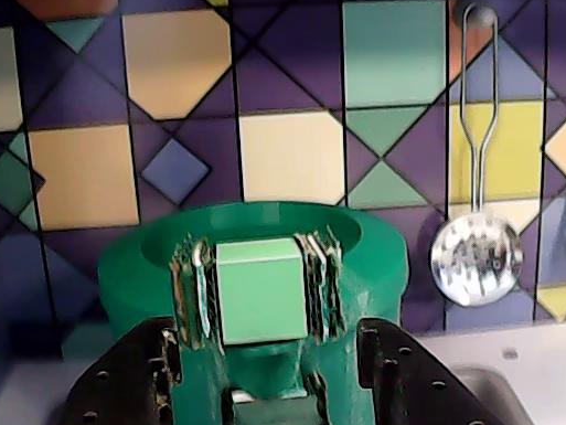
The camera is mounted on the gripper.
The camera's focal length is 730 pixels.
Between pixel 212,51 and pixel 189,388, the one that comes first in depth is pixel 189,388.
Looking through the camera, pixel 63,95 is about 373 millimeters away.
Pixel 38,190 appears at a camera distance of 387 millimeters.
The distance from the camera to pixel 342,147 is 393 millimeters.
